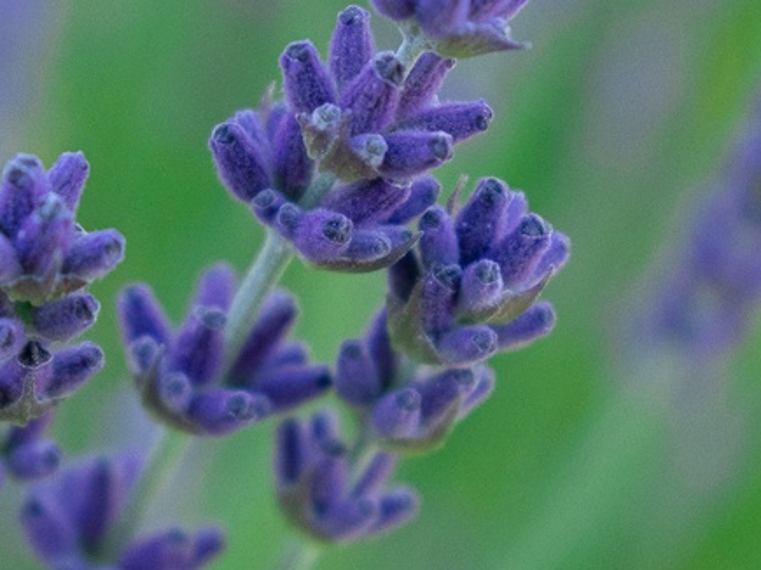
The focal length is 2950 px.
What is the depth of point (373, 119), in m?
0.198
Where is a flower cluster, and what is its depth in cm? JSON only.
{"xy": [18, 298], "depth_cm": 19.4}
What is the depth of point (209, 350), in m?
0.212
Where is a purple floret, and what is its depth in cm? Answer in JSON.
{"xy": [207, 364], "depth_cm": 21.3}
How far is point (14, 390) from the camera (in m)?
0.198
